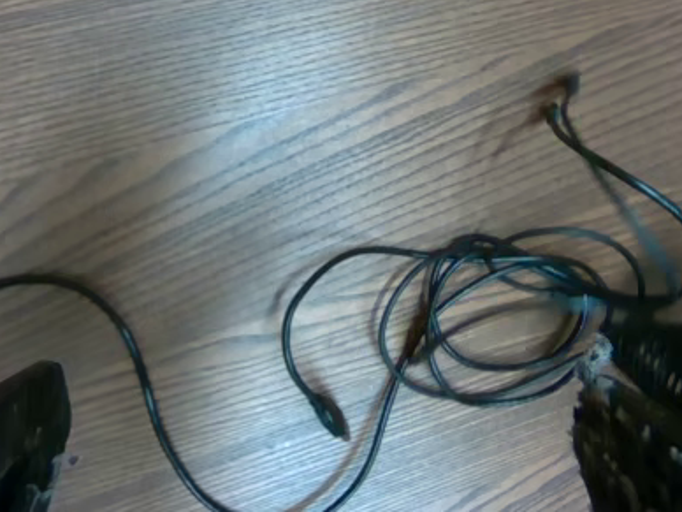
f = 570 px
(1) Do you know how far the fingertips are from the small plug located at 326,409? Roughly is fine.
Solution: 29cm
